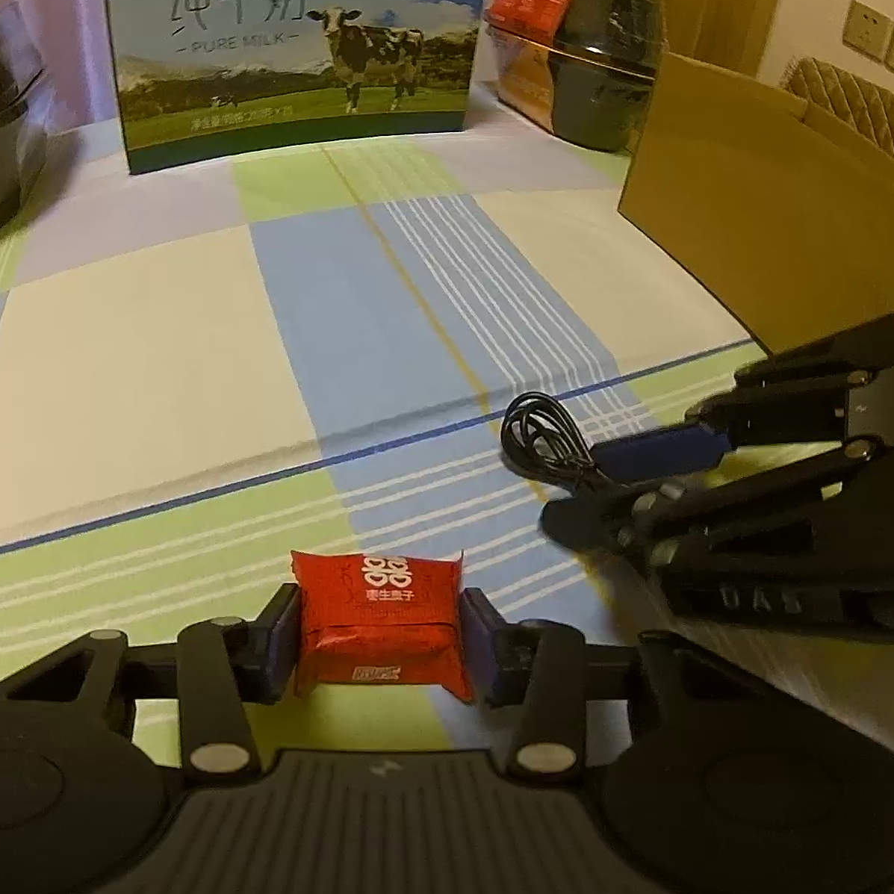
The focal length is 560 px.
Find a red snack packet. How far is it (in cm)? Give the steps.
Location: (376, 617)
Opposite edges: (380, 684), (383, 555)
Size in the image = sqrt((383 - 380)^2 + (684 - 555)^2) = 129 px
Real size: about 3.5 cm
Distance = focal length * real size / size in the image = 560 * 3.5 / 129 = 15.2 cm
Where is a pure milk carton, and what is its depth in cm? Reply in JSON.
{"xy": [298, 72], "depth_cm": 32.3}
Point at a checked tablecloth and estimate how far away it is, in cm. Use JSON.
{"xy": [134, 378], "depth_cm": 22.3}
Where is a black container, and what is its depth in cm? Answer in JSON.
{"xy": [589, 72], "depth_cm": 35.7}
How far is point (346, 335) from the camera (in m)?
0.246
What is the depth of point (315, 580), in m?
0.150
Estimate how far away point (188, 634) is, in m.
0.097
